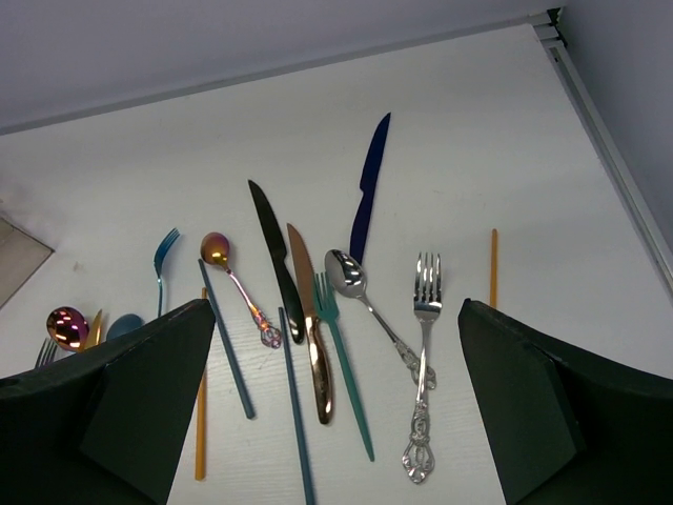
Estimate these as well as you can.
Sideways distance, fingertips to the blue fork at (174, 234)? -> For the blue fork at (174, 234): 188 mm left.
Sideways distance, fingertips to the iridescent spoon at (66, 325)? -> For the iridescent spoon at (66, 325): 282 mm left.
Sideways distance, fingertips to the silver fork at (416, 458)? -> For the silver fork at (416, 458): 71 mm right.
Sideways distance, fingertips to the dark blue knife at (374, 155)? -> For the dark blue knife at (374, 155): 47 mm right.
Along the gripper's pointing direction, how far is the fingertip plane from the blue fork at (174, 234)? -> 249 mm forward.
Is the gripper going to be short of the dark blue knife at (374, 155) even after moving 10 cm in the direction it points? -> yes
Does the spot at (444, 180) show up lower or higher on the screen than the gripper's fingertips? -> The spot at (444, 180) is higher in the photo.
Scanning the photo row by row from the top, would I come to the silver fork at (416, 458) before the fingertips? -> No.
